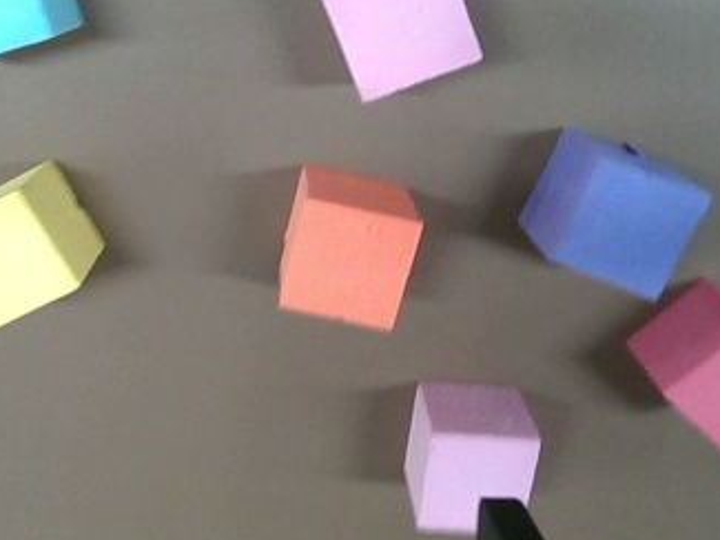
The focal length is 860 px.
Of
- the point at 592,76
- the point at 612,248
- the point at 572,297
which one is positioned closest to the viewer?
the point at 612,248

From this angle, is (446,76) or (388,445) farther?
(388,445)

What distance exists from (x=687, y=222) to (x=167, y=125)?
0.898 feet

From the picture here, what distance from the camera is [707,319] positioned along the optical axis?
49.6cm

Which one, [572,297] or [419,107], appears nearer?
[419,107]

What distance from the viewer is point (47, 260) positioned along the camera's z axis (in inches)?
16.46

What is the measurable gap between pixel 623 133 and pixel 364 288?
0.172m

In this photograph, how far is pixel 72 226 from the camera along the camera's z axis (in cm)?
44.8

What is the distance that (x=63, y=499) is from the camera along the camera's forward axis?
21.49 inches

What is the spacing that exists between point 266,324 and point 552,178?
18.3cm

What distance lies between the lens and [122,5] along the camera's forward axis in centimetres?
43.5

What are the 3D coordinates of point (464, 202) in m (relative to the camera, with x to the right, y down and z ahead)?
(0.058, -0.039, 0.493)

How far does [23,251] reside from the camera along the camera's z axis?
416mm

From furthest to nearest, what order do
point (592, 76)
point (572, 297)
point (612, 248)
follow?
point (572, 297) > point (592, 76) > point (612, 248)

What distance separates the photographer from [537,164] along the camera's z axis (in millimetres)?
487

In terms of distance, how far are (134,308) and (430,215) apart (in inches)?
7.15

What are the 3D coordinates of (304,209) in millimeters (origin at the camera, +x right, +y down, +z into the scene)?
(-28, -30, 422)

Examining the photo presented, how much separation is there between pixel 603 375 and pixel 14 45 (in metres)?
0.385

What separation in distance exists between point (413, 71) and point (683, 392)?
0.228 meters

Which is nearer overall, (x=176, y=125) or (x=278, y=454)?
(x=176, y=125)

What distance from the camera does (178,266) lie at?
0.493 metres

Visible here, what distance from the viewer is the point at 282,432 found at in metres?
0.539

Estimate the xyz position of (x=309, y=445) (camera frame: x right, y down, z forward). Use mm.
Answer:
(-33, 109, 544)
